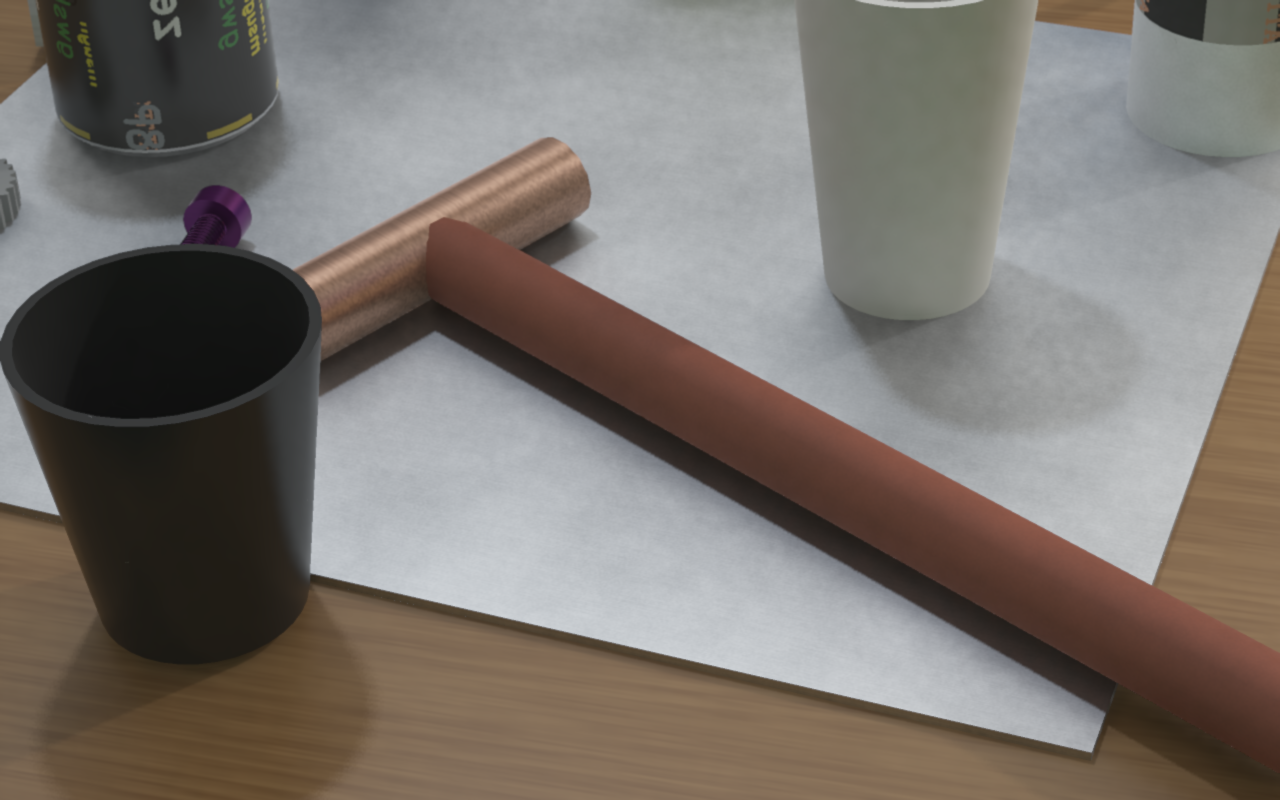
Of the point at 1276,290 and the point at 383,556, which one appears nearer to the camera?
the point at 383,556

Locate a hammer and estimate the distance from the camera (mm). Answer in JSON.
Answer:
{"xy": [786, 441], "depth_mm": 715}

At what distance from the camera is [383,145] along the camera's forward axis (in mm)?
888

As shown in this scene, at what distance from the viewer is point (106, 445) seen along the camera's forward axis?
63.3 centimetres

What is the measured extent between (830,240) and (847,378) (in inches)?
1.80

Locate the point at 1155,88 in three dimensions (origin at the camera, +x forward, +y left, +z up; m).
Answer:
(0.866, -0.163, 0.099)

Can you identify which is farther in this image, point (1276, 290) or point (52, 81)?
point (52, 81)

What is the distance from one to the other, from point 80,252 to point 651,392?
0.206 meters

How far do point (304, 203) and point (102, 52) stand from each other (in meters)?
0.080

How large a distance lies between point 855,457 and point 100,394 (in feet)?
0.635

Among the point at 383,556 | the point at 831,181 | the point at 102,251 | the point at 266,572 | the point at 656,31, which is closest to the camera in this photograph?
the point at 266,572

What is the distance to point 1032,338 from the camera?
788 mm

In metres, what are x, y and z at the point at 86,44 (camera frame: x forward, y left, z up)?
(0.862, 0.175, 0.112)

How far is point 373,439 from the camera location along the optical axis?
2.491 feet

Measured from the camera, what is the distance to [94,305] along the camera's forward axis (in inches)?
26.99

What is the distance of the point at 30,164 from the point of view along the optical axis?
0.886m

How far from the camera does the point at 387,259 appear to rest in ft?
2.590

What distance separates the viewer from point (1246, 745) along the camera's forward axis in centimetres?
63.4
